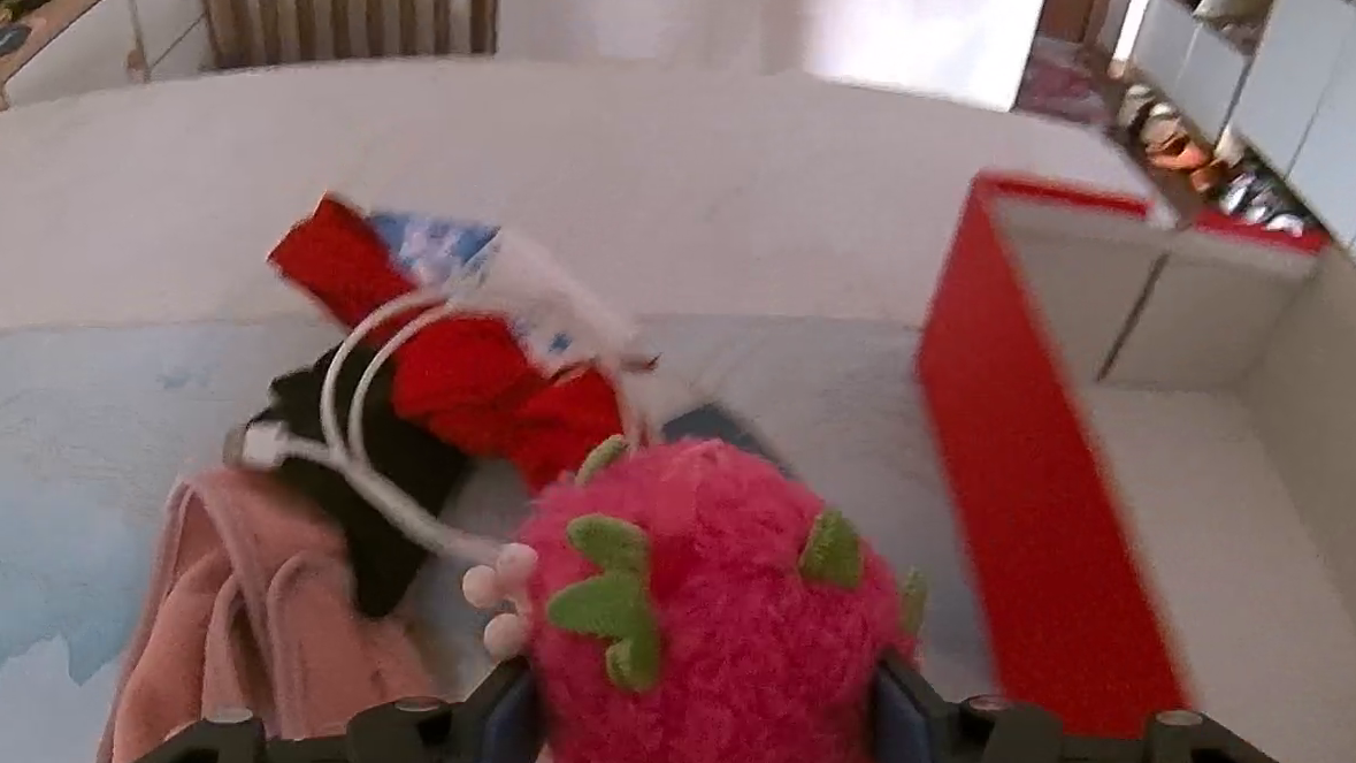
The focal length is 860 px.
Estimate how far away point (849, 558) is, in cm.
12.9
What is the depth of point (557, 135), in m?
0.508
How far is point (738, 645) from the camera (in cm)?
12.1
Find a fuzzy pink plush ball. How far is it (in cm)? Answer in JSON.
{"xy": [728, 752], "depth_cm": 11.9}
